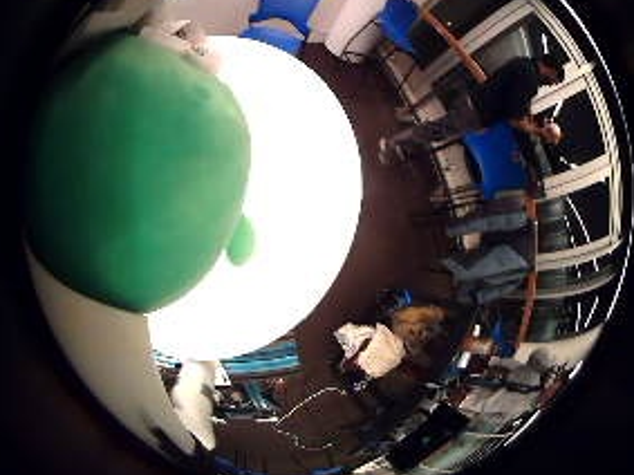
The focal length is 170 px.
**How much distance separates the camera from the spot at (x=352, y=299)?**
133.3 cm.

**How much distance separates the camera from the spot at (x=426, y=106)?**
145.9 cm.

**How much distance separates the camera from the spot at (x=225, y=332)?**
37.4 cm.

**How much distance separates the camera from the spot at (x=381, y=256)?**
142.6 cm.

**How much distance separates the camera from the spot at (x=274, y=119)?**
38.9 cm.

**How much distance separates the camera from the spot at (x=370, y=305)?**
138.7 cm.

